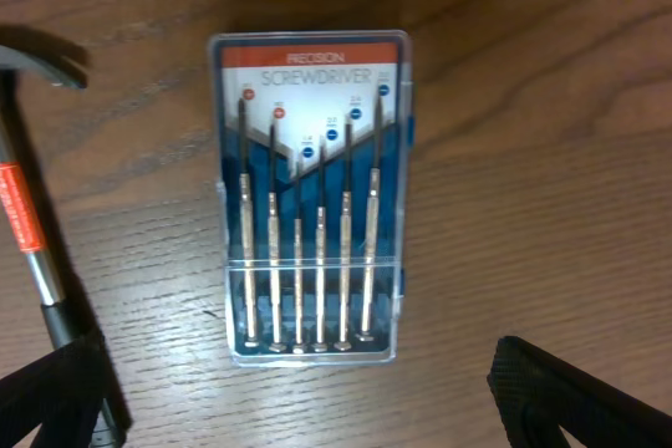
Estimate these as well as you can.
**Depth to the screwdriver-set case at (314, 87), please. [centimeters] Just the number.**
15.1

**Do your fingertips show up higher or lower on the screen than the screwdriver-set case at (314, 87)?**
lower

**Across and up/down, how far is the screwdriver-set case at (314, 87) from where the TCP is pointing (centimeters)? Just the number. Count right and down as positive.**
(0.7, -5.4)

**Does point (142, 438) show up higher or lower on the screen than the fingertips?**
lower

